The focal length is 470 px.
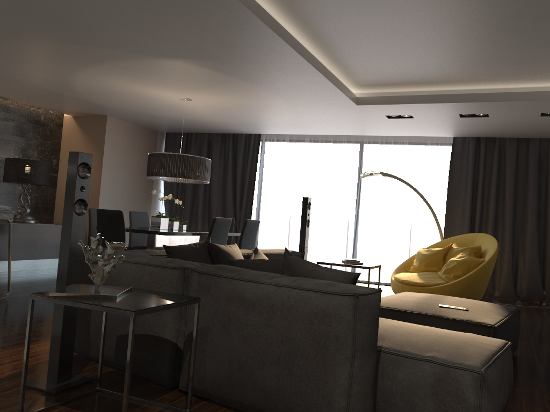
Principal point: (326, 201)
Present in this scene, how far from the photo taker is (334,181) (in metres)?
8.45

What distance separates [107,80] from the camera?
5627 mm

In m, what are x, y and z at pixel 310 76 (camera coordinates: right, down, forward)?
(-0.17, -1.30, 4.93)

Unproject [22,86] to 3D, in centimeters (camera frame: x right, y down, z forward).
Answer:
(-399, -151, 620)

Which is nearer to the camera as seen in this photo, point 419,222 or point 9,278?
point 9,278

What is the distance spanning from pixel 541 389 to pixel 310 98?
13.3 feet

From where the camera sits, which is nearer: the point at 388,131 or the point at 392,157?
the point at 388,131

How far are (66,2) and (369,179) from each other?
560cm

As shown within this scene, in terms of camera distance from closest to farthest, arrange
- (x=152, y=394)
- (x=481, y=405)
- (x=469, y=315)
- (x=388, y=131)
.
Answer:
(x=481, y=405)
(x=152, y=394)
(x=469, y=315)
(x=388, y=131)

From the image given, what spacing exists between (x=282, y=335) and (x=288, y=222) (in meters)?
6.48

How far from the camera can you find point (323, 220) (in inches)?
332

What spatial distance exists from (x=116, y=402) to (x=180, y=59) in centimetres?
337

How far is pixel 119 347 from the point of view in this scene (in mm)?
2762

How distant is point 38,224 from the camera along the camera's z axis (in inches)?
274

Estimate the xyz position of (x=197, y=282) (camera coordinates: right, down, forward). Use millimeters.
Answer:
(-692, 435, 2531)

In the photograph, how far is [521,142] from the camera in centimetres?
739

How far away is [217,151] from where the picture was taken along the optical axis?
29.2ft

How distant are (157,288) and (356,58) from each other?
3.18 m

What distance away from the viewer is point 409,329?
102 inches

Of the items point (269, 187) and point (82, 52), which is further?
point (269, 187)

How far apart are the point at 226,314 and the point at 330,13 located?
8.60 ft

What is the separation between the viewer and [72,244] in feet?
8.41

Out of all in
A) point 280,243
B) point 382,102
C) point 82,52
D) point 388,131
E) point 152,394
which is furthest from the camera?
point 280,243
